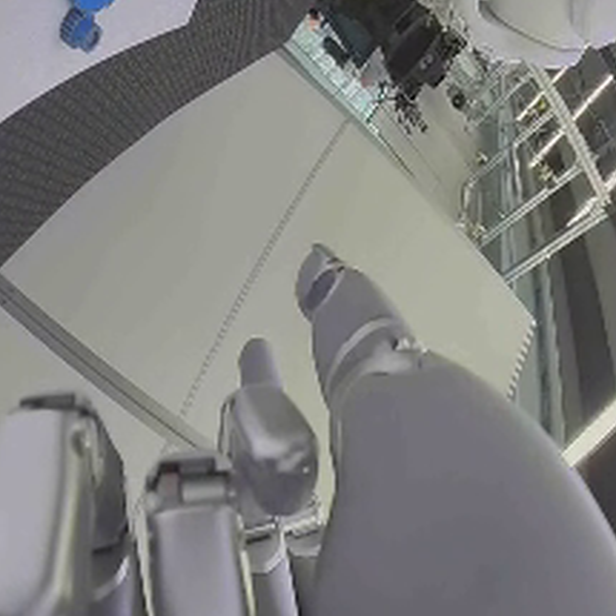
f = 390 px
- Is point (242, 242) nearer to the camera than point (402, 1), or the other way round?
- point (242, 242)
- Range to point (227, 216)? (in meters)
- 1.3 m
- From where this photo was taken, how far away is point (279, 265)? (in meters)
- 1.3 m
- What's the distance to point (253, 279) from the camera position? (in meters)
- 1.3 m
- Depth of point (279, 239) from the viewer? (in meters)
- 1.3 m
